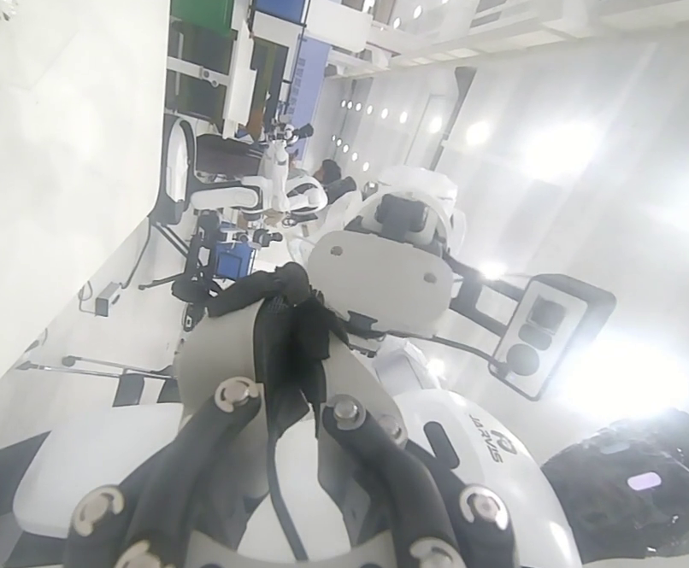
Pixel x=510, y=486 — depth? It's about 44.2 cm away.
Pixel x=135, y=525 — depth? It's about 5.9 cm away.
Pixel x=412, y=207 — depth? It's about 19.3 cm away.
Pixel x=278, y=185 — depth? It's about 270.8 cm away.
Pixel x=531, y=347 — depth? It's about 22.3 cm away.
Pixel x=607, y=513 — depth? It's about 52.7 cm away.
